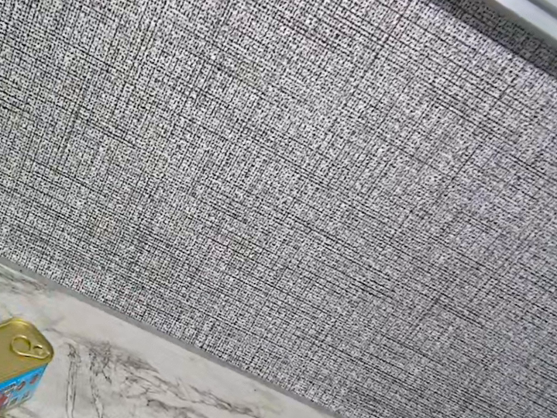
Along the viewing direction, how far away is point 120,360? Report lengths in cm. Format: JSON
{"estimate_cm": 50.7}

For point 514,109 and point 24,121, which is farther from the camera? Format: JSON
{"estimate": "point 514,109"}

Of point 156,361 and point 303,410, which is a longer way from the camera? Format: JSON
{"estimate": "point 303,410"}

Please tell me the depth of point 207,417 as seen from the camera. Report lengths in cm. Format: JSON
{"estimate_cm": 52.2}

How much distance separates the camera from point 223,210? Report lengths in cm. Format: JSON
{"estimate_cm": 62.2}

